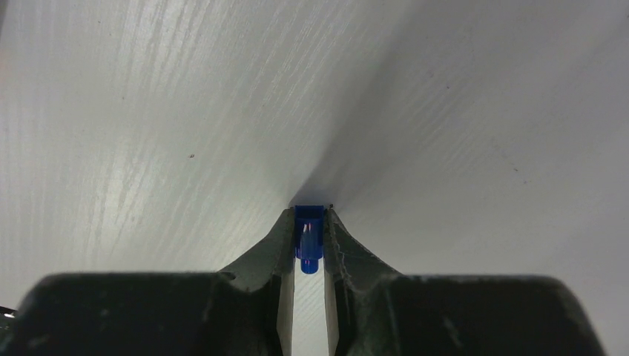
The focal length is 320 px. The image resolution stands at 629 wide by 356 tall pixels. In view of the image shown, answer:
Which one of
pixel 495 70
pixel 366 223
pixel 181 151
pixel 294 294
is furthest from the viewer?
pixel 294 294

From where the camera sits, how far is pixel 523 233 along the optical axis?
15.7 cm

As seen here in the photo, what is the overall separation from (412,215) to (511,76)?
0.070 metres

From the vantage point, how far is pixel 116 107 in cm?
12.3

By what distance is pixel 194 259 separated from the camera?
6.80 inches

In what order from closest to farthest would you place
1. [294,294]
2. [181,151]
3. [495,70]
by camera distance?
[495,70], [181,151], [294,294]

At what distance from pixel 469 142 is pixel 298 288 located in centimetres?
12.0

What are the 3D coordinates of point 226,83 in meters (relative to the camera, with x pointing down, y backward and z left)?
(-0.035, -0.117, 0.031)

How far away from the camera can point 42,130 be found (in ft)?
0.424

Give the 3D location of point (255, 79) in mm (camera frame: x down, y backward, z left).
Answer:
(-36, -116, 21)

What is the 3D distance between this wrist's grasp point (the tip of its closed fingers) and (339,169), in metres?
0.027

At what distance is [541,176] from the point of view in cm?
13.7

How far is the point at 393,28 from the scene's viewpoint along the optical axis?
10.5cm

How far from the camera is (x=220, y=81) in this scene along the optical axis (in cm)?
11.6

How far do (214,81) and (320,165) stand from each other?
0.053 m

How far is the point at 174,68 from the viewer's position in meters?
0.114

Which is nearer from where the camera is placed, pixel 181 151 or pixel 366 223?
pixel 181 151

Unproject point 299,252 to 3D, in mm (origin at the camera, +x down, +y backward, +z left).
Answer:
(32, -139, 6)

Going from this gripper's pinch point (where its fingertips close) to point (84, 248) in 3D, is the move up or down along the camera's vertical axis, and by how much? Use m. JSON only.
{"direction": "down", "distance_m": 0.020}

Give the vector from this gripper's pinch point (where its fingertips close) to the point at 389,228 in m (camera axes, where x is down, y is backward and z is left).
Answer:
(0.007, -0.007, -0.039)

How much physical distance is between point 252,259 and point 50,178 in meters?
0.118

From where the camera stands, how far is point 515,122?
0.123 meters

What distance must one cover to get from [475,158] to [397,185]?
0.033m

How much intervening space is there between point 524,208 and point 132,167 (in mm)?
177

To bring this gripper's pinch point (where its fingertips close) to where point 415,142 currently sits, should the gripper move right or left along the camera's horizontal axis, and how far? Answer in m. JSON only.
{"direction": "right", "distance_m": 0.043}

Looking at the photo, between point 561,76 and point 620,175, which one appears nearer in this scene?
point 561,76

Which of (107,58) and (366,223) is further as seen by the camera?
(366,223)
